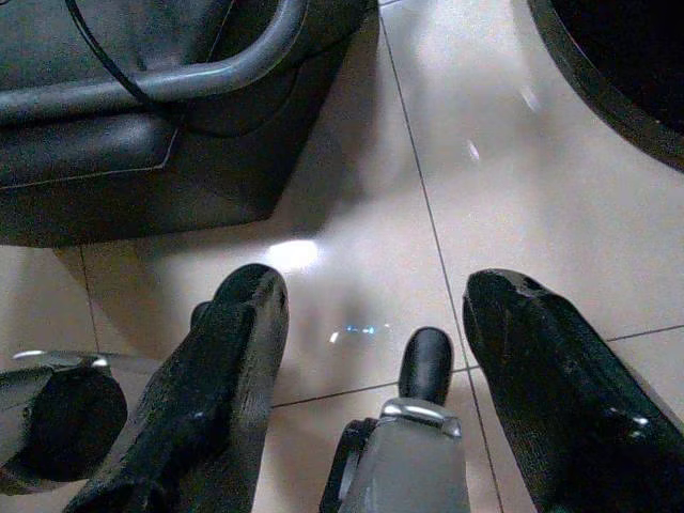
Q: distance between the tiled floor at pixel (481, 193) and pixel (246, 321)?
A: 1.06 m
B: 0.59 m
B
What is the Euclidean distance between pixel (98, 268) and pixel (547, 361)?
A: 0.53 m
B: 0.76 m
B
Need depth of the tiled floor at pixel (481, 193) from the camera.
A: 1.01 m
B: 1.67 m
C: 0.62 m
C
For the log: distance between pixel (284, 45) and pixel (362, 81)?
A: 0.56 m
B: 0.38 m
B
what is distance of pixel (284, 45) to the camera
A: 0.16 m
B: 0.53 m
C: 0.09 m
D: 0.29 m
D
Identify the one closer to the camera: pixel (540, 63) or pixel (246, 321).
A: pixel (540, 63)
B: pixel (246, 321)
B
What's the straight distance from pixel (127, 171) over to pixel (540, 63)?
A: 0.56 m
B: 0.92 m
A
